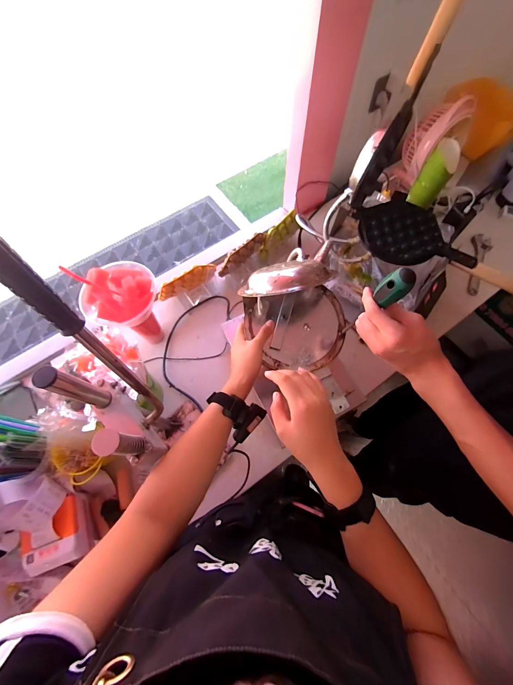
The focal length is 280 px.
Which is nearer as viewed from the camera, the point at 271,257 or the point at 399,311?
the point at 399,311

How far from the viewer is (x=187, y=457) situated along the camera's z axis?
392 mm

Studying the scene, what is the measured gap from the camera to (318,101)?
65.2cm

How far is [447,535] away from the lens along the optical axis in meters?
1.185

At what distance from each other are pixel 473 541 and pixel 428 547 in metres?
0.178

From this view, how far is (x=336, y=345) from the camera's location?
20.57 inches

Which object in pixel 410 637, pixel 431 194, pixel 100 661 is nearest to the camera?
pixel 100 661

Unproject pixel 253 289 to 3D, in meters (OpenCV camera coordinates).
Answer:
(-0.006, -0.099, 0.513)

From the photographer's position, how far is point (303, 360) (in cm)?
51.3

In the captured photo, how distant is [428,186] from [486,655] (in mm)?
1750

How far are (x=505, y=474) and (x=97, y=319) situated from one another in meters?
0.720

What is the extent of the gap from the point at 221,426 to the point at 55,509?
0.409 metres

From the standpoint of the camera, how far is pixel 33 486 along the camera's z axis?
1.893ft

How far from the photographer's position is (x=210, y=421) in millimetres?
422

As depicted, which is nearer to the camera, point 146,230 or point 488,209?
point 488,209

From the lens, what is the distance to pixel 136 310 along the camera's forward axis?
0.594 meters

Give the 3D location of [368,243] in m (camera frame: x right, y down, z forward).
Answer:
(0.271, -0.239, 0.670)

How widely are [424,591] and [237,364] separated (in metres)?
0.380

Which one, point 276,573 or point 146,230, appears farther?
point 146,230

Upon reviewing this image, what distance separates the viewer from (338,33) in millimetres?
558

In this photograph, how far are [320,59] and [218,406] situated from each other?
2.401ft

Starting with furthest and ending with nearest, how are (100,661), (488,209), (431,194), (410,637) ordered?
(488,209), (431,194), (410,637), (100,661)

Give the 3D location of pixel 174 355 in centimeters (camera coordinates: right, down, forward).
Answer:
(-23.3, 3.6, 78.6)
